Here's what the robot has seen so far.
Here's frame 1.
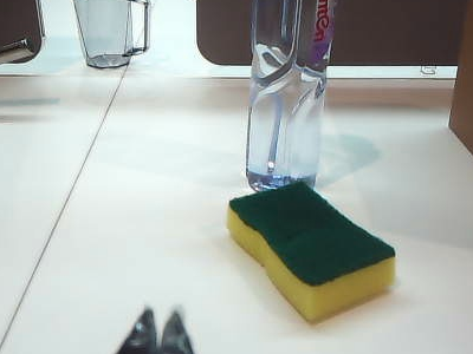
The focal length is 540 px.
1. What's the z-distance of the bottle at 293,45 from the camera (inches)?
15.8 inches
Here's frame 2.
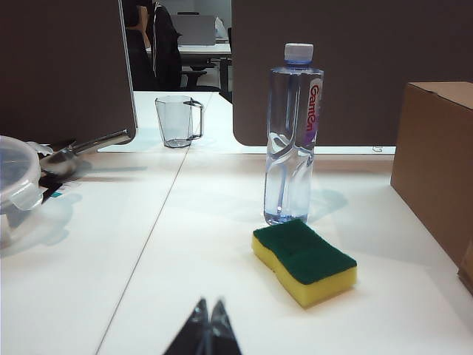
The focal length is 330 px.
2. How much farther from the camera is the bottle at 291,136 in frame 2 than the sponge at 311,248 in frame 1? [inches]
2.1 inches
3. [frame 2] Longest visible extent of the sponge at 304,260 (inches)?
4.0 inches
